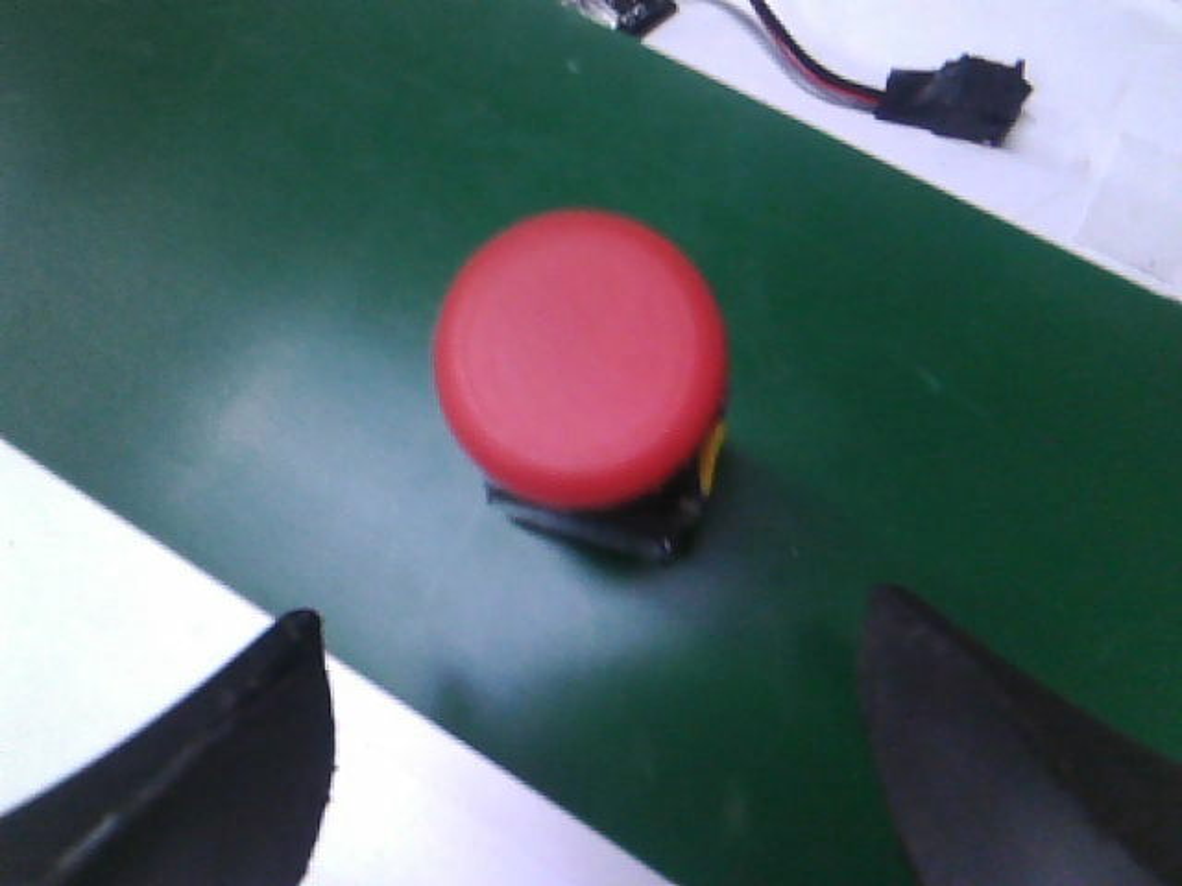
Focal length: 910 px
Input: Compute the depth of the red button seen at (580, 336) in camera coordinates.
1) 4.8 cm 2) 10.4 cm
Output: 2) 10.4 cm
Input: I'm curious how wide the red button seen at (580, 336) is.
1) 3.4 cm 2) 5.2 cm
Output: 1) 3.4 cm
